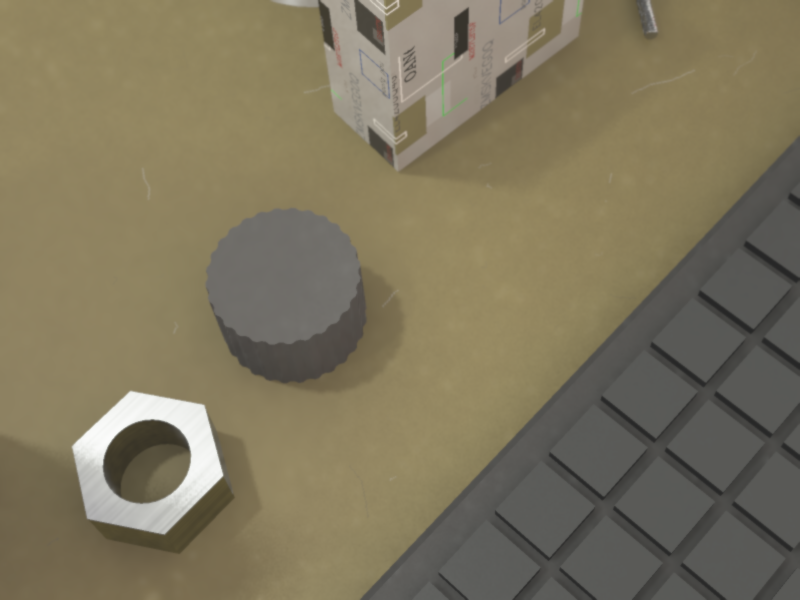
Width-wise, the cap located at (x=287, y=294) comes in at 4 centimetres.
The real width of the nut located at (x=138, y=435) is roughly 4 centimetres.
